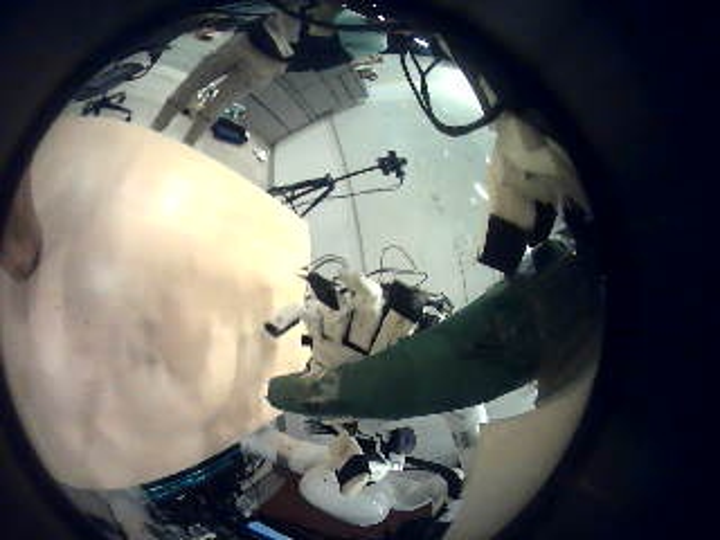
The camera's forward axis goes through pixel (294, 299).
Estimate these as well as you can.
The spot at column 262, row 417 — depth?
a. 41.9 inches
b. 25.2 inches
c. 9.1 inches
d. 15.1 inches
d. 15.1 inches
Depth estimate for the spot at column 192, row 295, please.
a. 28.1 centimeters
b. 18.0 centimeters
a. 28.1 centimeters
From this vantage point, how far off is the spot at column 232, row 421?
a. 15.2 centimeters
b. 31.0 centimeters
b. 31.0 centimeters
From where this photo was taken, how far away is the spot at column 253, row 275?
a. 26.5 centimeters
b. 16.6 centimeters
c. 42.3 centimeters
c. 42.3 centimeters
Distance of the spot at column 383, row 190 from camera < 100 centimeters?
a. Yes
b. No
a. Yes
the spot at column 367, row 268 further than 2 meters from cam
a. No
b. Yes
a. No
